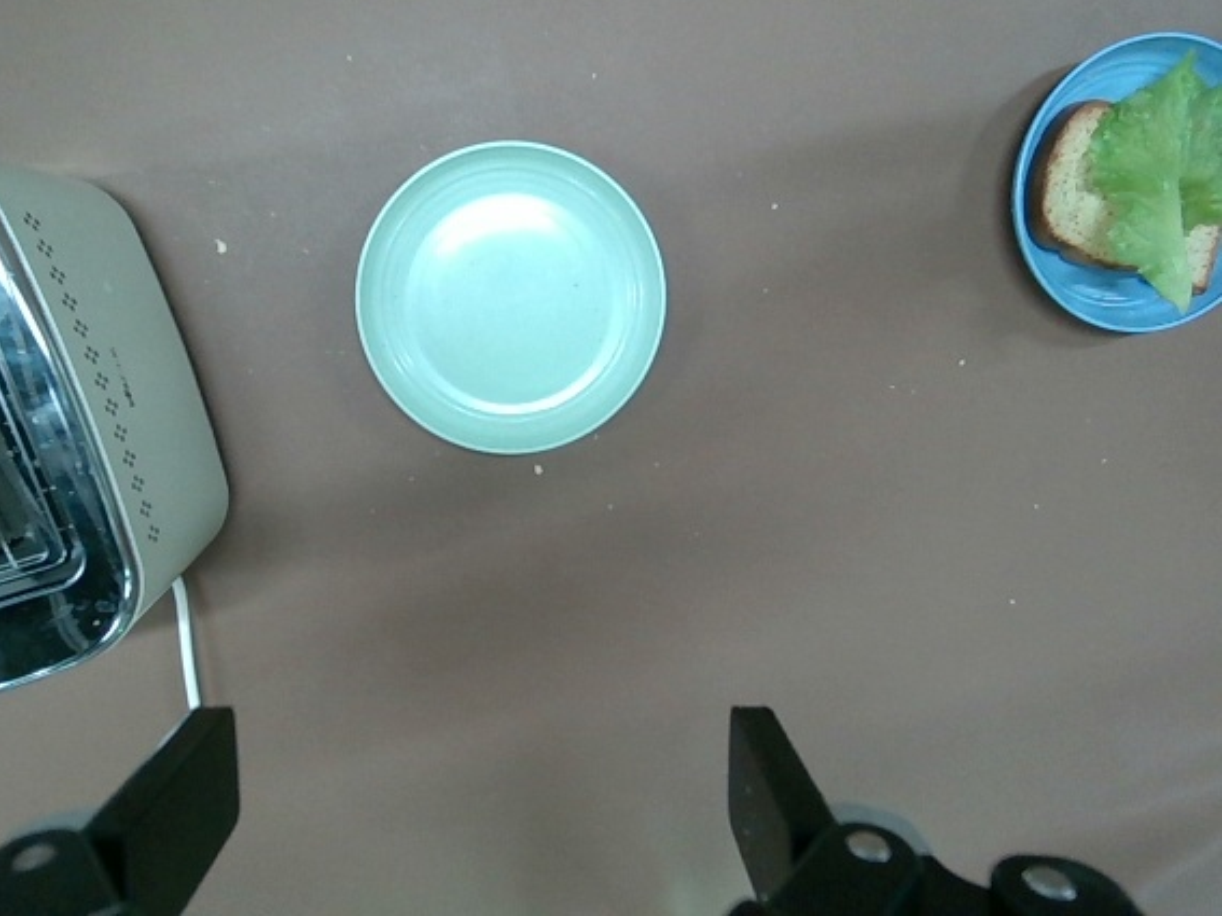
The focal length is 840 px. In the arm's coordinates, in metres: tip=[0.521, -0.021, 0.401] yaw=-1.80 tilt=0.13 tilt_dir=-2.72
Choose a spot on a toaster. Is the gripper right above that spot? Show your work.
Toaster: pixel (11, 345)
Going straight down, the gripper lands at: (477, 389)
Gap right in the picture ≈ -0.201 m
Gap up in the picture ≈ 0.055 m
Picture right, in the arm's axes = (cos(yaw), sin(yaw)) = (cos(-1.80), sin(-1.80)) = (-0.227, -0.974)
Picture up, in the arm's axes = (-sin(yaw), cos(yaw)) = (0.974, -0.227)
Move = gap right × picture right + gap up × picture up = -0.201 × (-0.227, -0.974) + 0.055 × (0.974, -0.227) = (0.099, 0.183) m
Target = tip + move = (0.521, -0.021) + (0.099, 0.183) = (0.620, 0.162) m
Distance to move = √(0.099² + 0.183²) = 0.208 m
Lined up (within 0.02 m)? 0.208 ≥ 0.02, so no
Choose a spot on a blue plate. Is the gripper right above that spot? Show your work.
Blue plate: pixel (511, 281)
Going straight down, the gripper lands at: (477, 389)
Gap right in the picture ≈ 0.024 m
Gap up in the picture ≈ 0.071 m
Picture right, in the arm's axes = (cos(yaw), sin(yaw)) = (cos(-1.80), sin(-1.80)) = (-0.227, -0.974)
Picture up, in the arm's axes = (-sin(yaw), cos(yaw)) = (0.974, -0.227)
Move = gap right × picture right + gap up × picture up = 0.024 × (-0.227, -0.974) + 0.071 × (0.974, -0.227) = (0.064, -0.039) m
Target = tip + move = (0.521, -0.021) + (0.064, -0.039) = (0.585, -0.060) m
Distance to move = √(0.064² + (-0.039)²) = 0.075 m
Lined up (within 0.02 m)? 0.075 ≥ 0.02, so no
